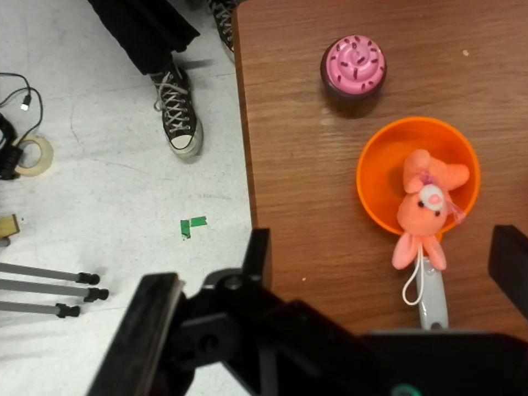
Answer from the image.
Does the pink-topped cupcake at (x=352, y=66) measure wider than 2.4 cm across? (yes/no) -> Yes
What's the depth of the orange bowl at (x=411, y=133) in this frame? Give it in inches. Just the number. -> 12.4
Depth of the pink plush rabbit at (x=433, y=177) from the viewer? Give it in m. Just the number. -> 0.290
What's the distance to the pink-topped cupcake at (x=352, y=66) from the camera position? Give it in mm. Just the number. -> 289
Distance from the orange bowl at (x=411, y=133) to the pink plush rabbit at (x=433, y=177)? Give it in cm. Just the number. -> 4.5
